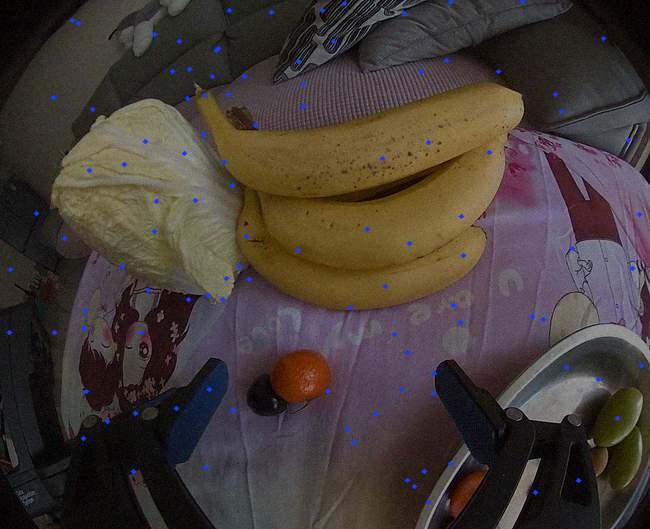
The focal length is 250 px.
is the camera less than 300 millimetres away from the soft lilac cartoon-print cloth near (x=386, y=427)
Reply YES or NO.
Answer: YES
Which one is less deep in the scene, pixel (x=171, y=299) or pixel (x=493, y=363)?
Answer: That's pixel (x=493, y=363).
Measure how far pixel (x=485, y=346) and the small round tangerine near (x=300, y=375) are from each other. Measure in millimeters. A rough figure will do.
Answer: Best guess: 116 millimetres.
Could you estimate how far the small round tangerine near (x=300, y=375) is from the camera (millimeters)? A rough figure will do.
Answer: Its depth is about 137 millimetres.
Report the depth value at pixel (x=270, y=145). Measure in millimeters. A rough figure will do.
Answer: Roughly 103 millimetres.
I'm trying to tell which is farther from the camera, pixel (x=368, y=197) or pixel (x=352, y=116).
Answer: Pixel (x=352, y=116) is farther.
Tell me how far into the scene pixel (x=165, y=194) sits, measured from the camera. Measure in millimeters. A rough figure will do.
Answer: Looks like 96 millimetres.
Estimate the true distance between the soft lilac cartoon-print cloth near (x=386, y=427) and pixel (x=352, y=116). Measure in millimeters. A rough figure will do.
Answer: About 326 millimetres apart.
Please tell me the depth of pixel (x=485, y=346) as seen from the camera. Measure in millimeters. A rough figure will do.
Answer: The camera is 133 millimetres from pixel (x=485, y=346).
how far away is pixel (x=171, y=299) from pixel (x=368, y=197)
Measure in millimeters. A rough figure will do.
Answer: Somewhere around 221 millimetres.
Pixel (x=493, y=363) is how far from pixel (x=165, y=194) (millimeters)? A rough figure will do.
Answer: Estimated: 207 millimetres.
